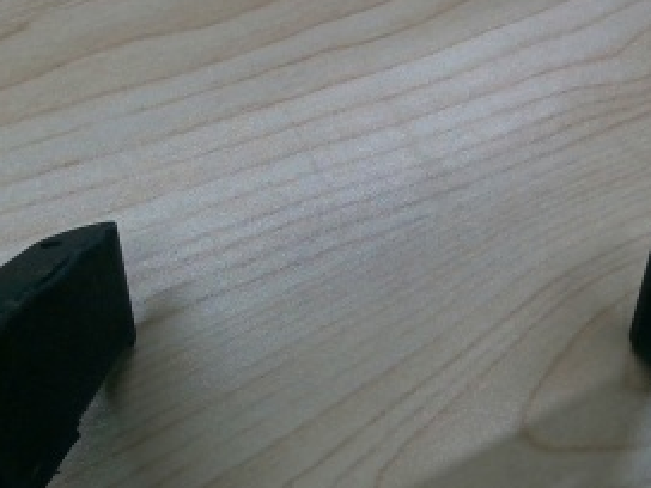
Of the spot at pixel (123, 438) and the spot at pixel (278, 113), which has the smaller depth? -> The spot at pixel (123, 438).
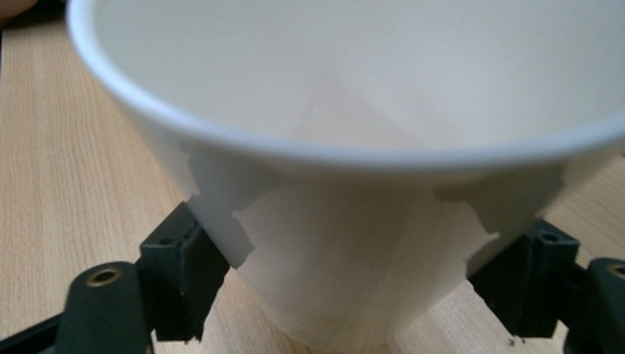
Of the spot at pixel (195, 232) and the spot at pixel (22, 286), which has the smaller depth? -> The spot at pixel (195, 232).
